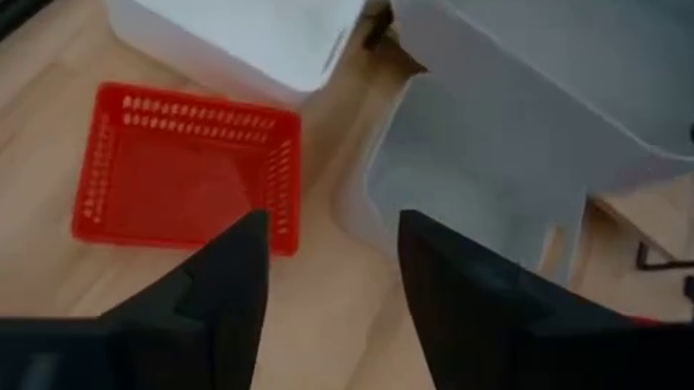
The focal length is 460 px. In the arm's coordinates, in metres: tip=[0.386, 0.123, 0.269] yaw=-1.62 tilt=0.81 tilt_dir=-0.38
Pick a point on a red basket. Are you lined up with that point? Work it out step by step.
Red basket: pixel (191, 164)
Where the gripper would land if it went straight down: (200, 318)
Error right in the picture ≈ -0.018 m
Error up in the picture ≈ 0.120 m
Picture right, in the arm's axes = (cos(yaw), sin(yaw)) = (cos(-1.62), sin(-1.62)) = (-0.049, -0.999)
Picture up, in the arm's axes = (-sin(yaw), cos(yaw)) = (0.999, -0.049)
Move = error right × picture right + error up × picture up = -0.018 × (-0.049, -0.999) + 0.120 × (0.999, -0.049) = (0.121, 0.012) m
Target = tip + move = (0.386, 0.123) + (0.121, 0.012) = (0.507, 0.135) m
Distance to move = √(0.121² + 0.012²) = 0.122 m
Lined up (within 0.02 m)? 0.122 ≥ 0.02, so no
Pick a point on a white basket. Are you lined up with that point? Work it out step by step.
White basket: pixel (219, 6)
Where the gripper would land if it went straight down: (200, 318)
Error right in the picture ≈ -0.008 m, after correcting for the viewing angle (in raw pixels, the point is right of the landing spot)
Error up in the picture ≈ 0.275 m
Picture right, in the arm's axes = (cos(yaw), sin(yaw)) = (cos(-1.62), sin(-1.62)) = (-0.049, -0.999)
Picture up, in the arm's axes = (-sin(yaw), cos(yaw)) = (0.999, -0.049)
Move = error right × picture right + error up × picture up = -0.008 × (-0.049, -0.999) + 0.275 × (0.999, -0.049) = (0.275, -0.005) m
Target = tip + move = (0.386, 0.123) + (0.275, -0.005) = (0.661, 0.118) m
Distance to move = √(0.275² + (-0.005)²) = 0.275 m
Lined up (within 0.02 m)? 0.275 ≥ 0.02, so no
